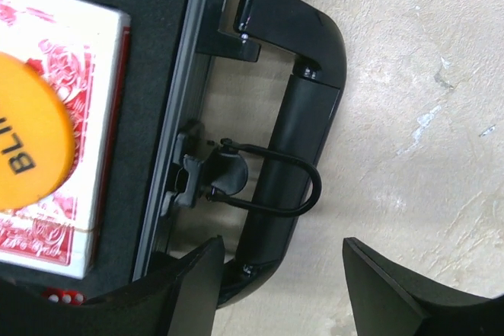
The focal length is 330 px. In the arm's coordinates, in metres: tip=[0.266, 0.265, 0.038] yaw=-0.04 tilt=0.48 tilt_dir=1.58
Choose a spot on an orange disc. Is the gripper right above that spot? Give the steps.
Orange disc: pixel (16, 129)
Going straight down, the gripper lands at: (282, 232)
Gap right in the image ≈ -0.078 m
Gap up in the image ≈ 0.056 m
Image right, in the arm's axes = (cos(yaw), sin(yaw)) = (cos(-0.04), sin(-0.04)) = (0.999, -0.040)
Image up, in the arm's axes = (-sin(yaw), cos(yaw)) = (0.040, 0.999)
Move = gap right × image right + gap up × image up = -0.078 × (0.999, -0.040) + 0.056 × (0.040, 0.999) = (-0.076, 0.059) m
New position = tip + move = (0.266, 0.265) + (-0.076, 0.059) = (0.190, 0.324) m
Distance to move = √((-0.076)² + 0.059²) = 0.096 m
Lined up (within 0.02 m)? 0.096 ≥ 0.02, so no
